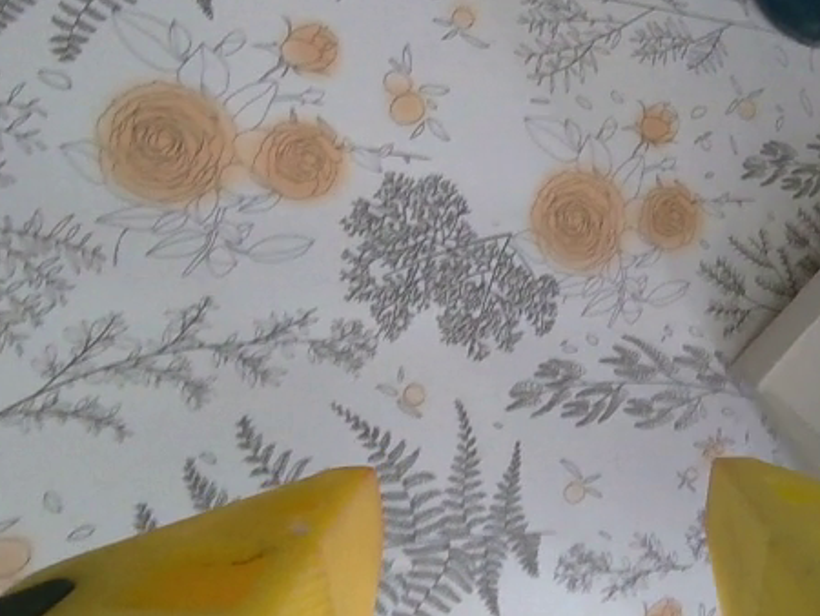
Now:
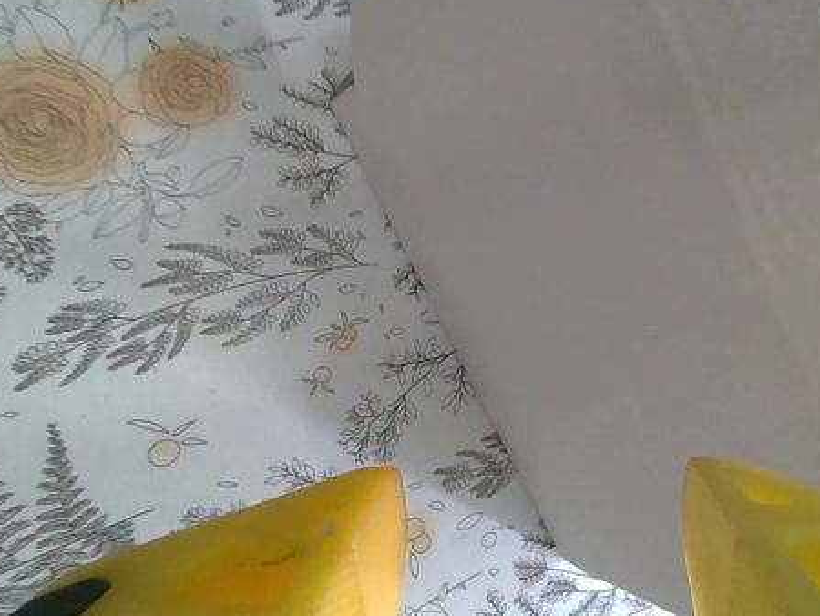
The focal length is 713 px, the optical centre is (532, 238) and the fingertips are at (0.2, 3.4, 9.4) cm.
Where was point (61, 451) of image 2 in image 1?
[517, 464]
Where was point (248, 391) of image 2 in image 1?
[640, 467]
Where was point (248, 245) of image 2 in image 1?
[673, 353]
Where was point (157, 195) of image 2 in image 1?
[627, 295]
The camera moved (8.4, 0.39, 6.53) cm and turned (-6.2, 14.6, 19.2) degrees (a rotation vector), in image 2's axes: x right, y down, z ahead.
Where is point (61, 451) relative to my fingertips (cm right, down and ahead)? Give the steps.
Match in image 1: (517, 464)
Lens distortion: small
Without the rotation = (517, 464) rotated by (6.2, -14.6, -19.2) degrees = (400, 410)
Disparity in x = 400 - 61 = 339 px
Pixels from centre = 400 - 532 = -132 px
Depth = (focal length * move right - pixels from centre * move ahead) / disparity = (713 * 8.4 - (-132) * 6.53) / 339 = (5989.2 - (-861.96)) / 339 = 6851.16 / 339 = 20.2 cm
Right of the camera ≈ -13.6 cm
Down from the camera ≈ 6.1 cm
Offset = (right, down, depth) - fingertips = (-13.6, 6.1, 20.2) - (0.2, 3.4, 9.4) = (-13.8, 2.7, 10.8) cm
Between the fingers? no
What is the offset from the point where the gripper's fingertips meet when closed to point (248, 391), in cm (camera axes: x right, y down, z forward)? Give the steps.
Match in image 1: (640, 467)
Lens distortion: small
Without the rotation = (640, 467) rotated by (6.2, -14.6, -19.2) degrees = (514, 366)
Disparity in x = 514 - 248 = 266 px
Pixels from centre = 514 - 532 = -18 px
Depth = (focal length * move right - pixels from centre * move ahead) / disparity = (713 * 8.4 - (-18) * 6.53) / 266 = (5989.2 - (-117.54)) / 266 = 6106.74 / 266 = 23.0 cm
Right of the camera = (x - centre x) * depth / focal length = (248 - 532) * 23.0 / 713 = -9.2 cm
Down from the camera = (y - centre y) * depth / focal length = (391 - 238) * 23.0 / 713 = 4.9 cm
Offset = (right, down, depth) - fingertips = (-9.2, 4.9, 23.0) - (0.2, 3.4, 9.4) = (-9.4, 1.5, 13.6) cm
Between the fingers? no
